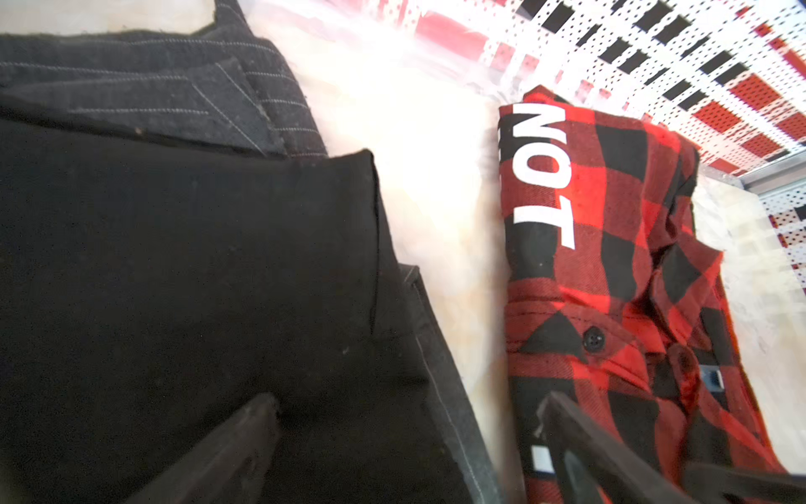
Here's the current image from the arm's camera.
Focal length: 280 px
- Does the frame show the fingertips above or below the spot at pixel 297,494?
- above
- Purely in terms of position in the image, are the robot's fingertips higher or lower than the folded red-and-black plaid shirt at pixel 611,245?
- lower
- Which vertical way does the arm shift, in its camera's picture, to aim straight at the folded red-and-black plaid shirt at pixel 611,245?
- up
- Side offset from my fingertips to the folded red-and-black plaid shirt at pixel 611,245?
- 12.4cm right
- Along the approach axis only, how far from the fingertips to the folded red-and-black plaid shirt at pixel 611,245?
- 9.1cm
